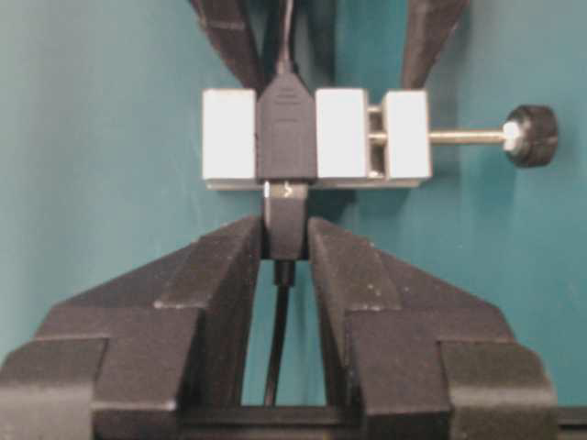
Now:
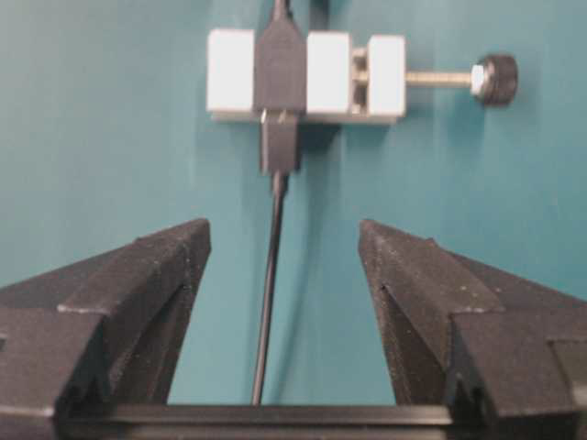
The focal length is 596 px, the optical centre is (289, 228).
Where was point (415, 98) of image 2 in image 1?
[442, 157]
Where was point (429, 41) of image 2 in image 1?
[452, 93]
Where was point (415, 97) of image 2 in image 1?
[441, 156]
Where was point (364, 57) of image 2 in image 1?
[380, 114]
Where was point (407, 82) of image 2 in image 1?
[431, 139]
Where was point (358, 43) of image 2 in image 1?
[372, 99]
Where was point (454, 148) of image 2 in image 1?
[486, 212]
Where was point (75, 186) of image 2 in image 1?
[55, 269]
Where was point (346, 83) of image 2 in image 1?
[361, 144]
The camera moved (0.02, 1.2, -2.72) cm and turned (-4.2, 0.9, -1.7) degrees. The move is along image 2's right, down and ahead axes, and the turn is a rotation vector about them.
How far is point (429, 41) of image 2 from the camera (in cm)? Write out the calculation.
Same point in image 1: (452, 93)
Lens distortion: small
With the camera's turn undone = (452, 93) rotated by (4.2, -0.9, 1.7) degrees = (450, 52)
Parallax in x = 450 - 429 = 21 px
Pixels from centre = 450 - 289 = 161 px
Depth = (focal length * move right - pixels from centre * move ahead) / parallax = (596 * 0.02 - 161 * (-2.72)) / 21 = (11.92 - (-437.92)) / 21 = 449.84 / 21 = 21.4 cm
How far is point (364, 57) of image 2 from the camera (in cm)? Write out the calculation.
Same point in image 1: (380, 114)
Lens distortion: small
With the camera's turn undone = (380, 114) rotated by (4.2, -0.9, 1.7) degrees = (376, 71)
Parallax in y = 71 - 57 = 14 px
Pixels from centre = 71 - 228 = -157 px
Depth = (focal length * move down - pixels from centre * move ahead) / parallax = (596 * 1.2 - (-157) * (-2.72)) / 14 = (715.2 - 427.04) / 14 = 288.16 / 14 = 20.6 cm
